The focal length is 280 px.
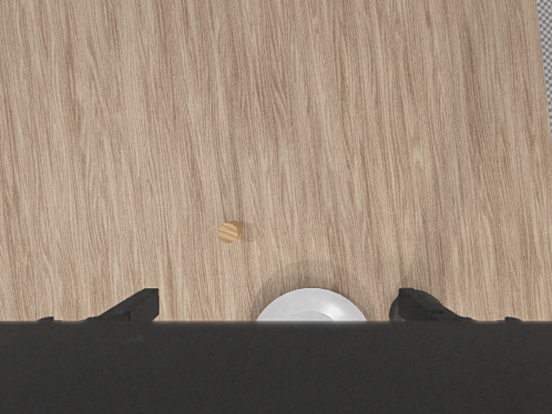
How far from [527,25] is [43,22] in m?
0.835

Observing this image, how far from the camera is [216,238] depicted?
1.597 ft

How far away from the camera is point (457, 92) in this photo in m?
0.486

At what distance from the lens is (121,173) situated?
19.08 inches

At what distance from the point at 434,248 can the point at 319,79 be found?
0.354 meters

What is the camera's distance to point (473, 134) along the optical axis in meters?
0.487

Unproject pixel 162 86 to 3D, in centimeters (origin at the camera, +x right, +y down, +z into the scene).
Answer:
(-19.5, -20.7, 48.3)

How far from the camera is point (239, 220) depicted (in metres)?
0.487

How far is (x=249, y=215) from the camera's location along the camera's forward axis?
48.7cm

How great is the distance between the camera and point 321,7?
1.586ft

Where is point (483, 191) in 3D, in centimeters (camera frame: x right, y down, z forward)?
(36.0, -2.6, 48.8)

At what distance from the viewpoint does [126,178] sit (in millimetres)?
485

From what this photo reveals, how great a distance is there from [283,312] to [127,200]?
1.077ft

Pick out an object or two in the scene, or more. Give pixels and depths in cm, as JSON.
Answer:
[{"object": "cylinder", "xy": [230, 232], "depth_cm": 41.8}]

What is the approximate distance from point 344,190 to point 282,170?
11.3 cm
